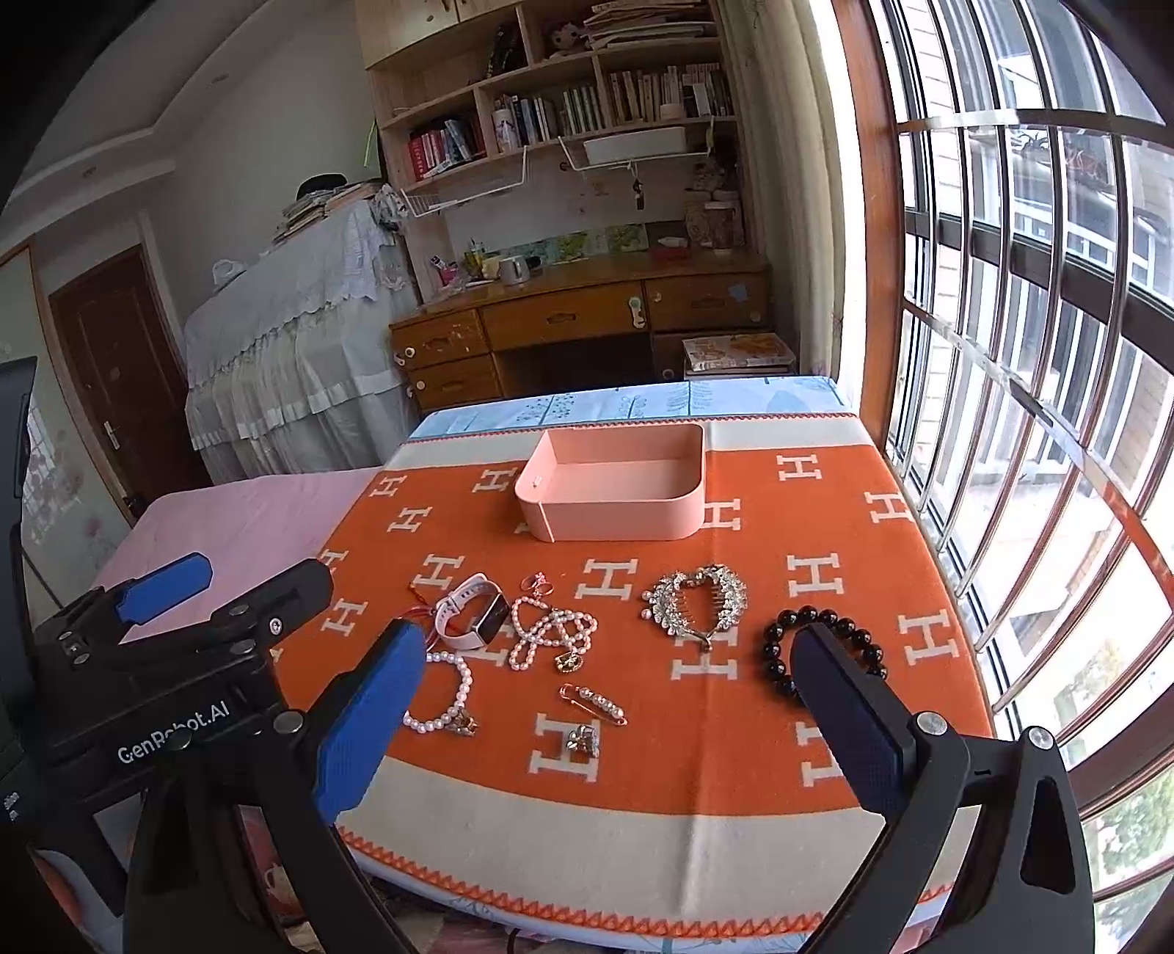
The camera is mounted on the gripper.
Query: I'm curious how wide the empty pink box is. I need it in inches. Digits only.
Result: 7.4
Query: Tell me the distance between the silver hair comb at [698, 599] and the empty pink box at [617, 481]. I need it in inches. Digits only.
Result: 7.0
Query: Between the pearl pin and the silver hair comb, which is nearer the lens?
Result: pearl pin
Query: What depth would a depth sensor at the camera report for the empty pink box, in inches? Digits only.
Result: 18.7
